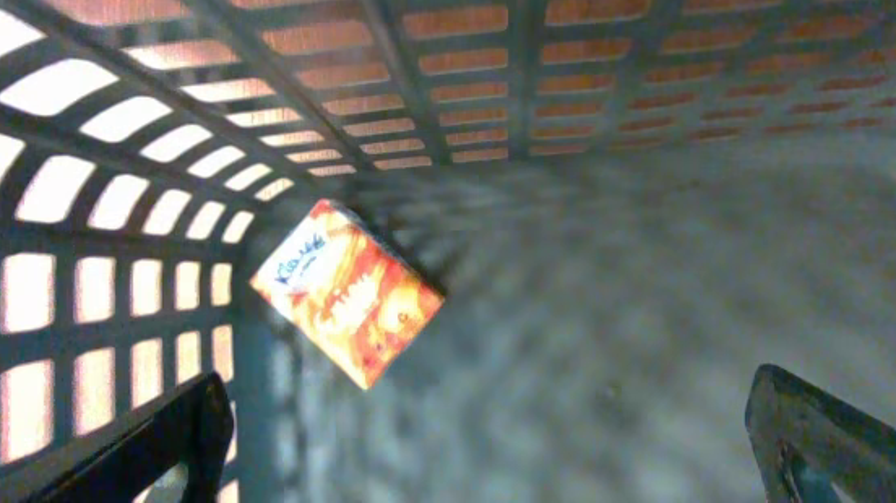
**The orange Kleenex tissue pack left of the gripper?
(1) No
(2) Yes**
2

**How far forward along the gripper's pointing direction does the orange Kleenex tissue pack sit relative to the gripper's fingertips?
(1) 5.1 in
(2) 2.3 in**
1

